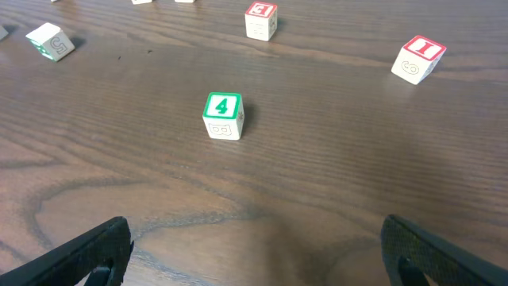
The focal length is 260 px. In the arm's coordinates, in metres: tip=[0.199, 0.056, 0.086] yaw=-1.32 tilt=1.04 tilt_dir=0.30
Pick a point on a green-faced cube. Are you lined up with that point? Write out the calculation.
Green-faced cube: pixel (51, 43)
Going straight down, the gripper lands at: (263, 274)
Offset right in the picture ≈ -0.249 m
Offset up in the picture ≈ 0.246 m
Picture right, in the arm's axes = (cos(yaw), sin(yaw)) = (cos(-1.32), sin(-1.32)) = (0.248, -0.969)
Picture up, in the arm's axes = (-sin(yaw), cos(yaw)) = (0.969, 0.248)
Move = offset right × picture right + offset up × picture up = -0.249 × (0.248, -0.969) + 0.246 × (0.969, 0.248) = (0.177, 0.302) m
Goal = tip + move = (0.199, 0.056) + (0.177, 0.302) = (0.376, 0.358) m
Distance to move = √(0.177² + 0.302²) = 0.350 m
Lined up (within 0.02 m)? 0.350 ≥ 0.02, so no
